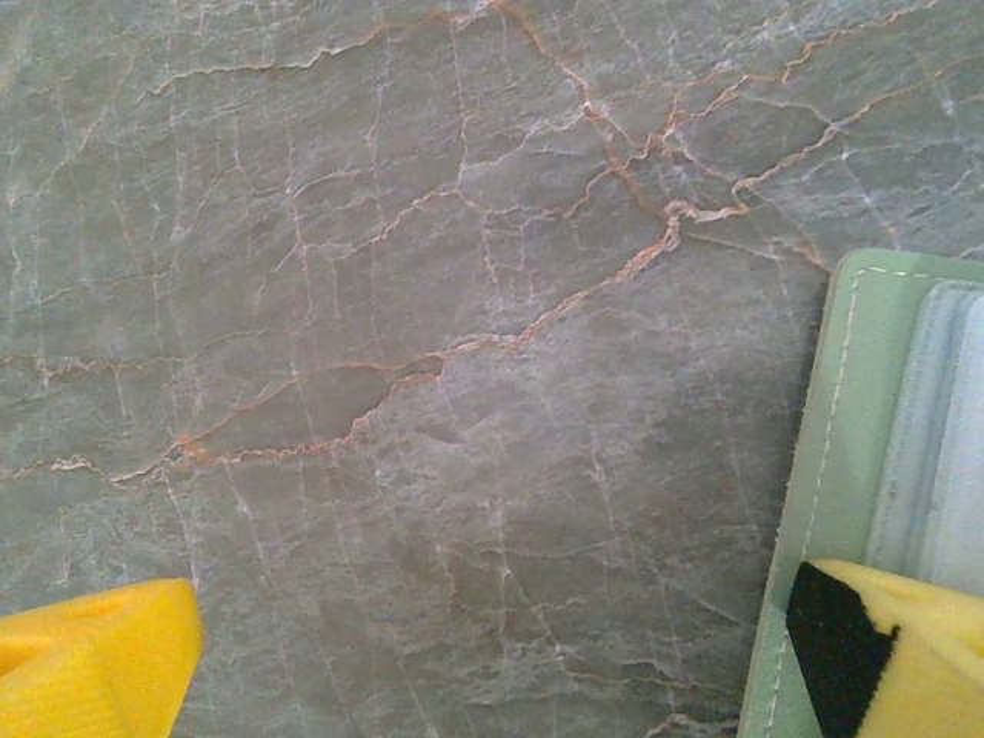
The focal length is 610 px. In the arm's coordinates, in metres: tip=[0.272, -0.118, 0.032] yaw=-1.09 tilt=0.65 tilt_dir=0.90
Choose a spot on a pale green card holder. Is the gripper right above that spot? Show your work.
Pale green card holder: at (880, 288)
Where the gripper would land: (530, 565)
Error right in the image ≈ 0.062 m
Error up in the image ≈ 0.048 m
Image right, in the arm's axes = (cos(yaw), sin(yaw)) = (cos(-1.09), sin(-1.09)) = (0.462, -0.887)
Image up, in the arm's axes = (-sin(yaw), cos(yaw)) = (0.887, 0.462)
Move = error right * image right + error up * image up = 0.062 * (0.462, -0.887) + 0.048 * (0.887, 0.462) = (0.071, -0.033) m
Goal = tip + move = (0.272, -0.118) + (0.071, -0.033) = (0.343, -0.151) m
Length of the move = sqrt(0.071^2 + (-0.033)^2) = 0.078 m
Lined up (within 0.02 m)? 0.078 >= 0.02, so no
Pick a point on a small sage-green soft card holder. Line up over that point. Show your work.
Small sage-green soft card holder: at (883, 445)
Where the gripper would land: (530, 565)
Error right in the image ≈ 0.060 m
Error up in the image ≈ 0.022 m
Image right, in the arm's axes = (cos(yaw), sin(yaw)) = (cos(-1.09), sin(-1.09)) = (0.462, -0.887)
Image up, in the arm's axes = (-sin(yaw), cos(yaw)) = (0.887, 0.462)
Move = error right * image right + error up * image up = 0.060 * (0.462, -0.887) + 0.022 * (0.887, 0.462) = (0.047, -0.043) m
Goal = tip + move = (0.272, -0.118) + (0.047, -0.043) = (0.319, -0.161) m
Length of the move = sqrt(0.047^2 + (-0.043)^2) = 0.064 m
Lined up to begin with (within 0.02 m)? 0.064 >= 0.02, so no
